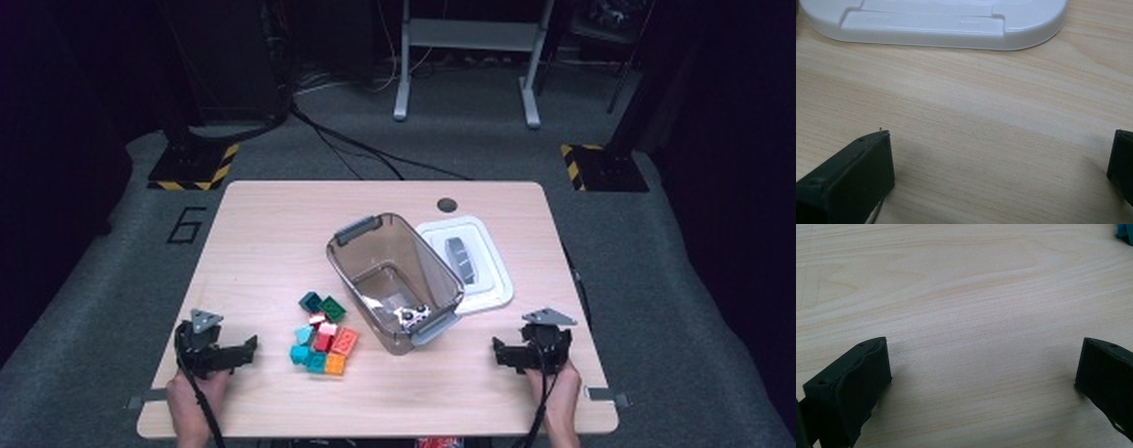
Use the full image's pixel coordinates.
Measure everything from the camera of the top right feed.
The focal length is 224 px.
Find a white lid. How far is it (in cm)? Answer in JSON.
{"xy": [933, 22], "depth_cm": 12.8}
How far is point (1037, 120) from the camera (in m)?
0.110
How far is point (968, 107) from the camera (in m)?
0.114
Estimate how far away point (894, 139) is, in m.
0.107
